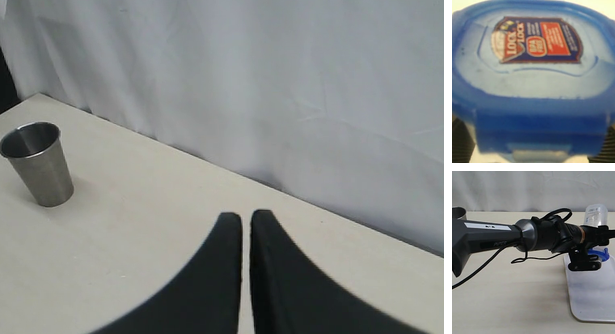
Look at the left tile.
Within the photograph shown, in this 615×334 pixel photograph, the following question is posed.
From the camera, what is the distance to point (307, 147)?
62.9 cm

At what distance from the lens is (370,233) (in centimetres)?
62.9

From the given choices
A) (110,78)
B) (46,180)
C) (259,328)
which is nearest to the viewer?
(259,328)

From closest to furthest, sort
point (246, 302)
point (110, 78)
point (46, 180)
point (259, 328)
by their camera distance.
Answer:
point (259, 328) → point (246, 302) → point (46, 180) → point (110, 78)

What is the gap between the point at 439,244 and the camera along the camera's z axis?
61.2 centimetres

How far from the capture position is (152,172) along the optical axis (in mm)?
757

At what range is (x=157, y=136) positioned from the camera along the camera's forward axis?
0.831 metres

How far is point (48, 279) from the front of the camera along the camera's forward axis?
1.962ft

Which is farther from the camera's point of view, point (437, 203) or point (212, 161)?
point (212, 161)

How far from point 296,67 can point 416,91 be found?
0.158 meters

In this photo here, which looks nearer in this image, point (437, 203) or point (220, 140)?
point (437, 203)

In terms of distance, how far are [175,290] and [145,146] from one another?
0.760 m

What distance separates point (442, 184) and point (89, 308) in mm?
511

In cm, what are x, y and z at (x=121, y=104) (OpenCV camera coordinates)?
(-20.8, -13.0, 82.7)

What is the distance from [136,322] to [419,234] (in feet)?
2.124

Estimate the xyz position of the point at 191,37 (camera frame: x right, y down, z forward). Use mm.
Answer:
(-48, -203, 616)

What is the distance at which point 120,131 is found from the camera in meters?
0.856

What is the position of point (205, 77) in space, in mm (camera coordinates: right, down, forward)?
(-28, -147, 655)

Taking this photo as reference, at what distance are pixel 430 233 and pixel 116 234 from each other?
1.601 feet

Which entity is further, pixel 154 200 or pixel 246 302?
pixel 154 200

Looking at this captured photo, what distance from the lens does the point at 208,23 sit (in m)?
0.582

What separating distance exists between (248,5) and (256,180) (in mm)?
326

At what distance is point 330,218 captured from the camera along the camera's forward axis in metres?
0.653
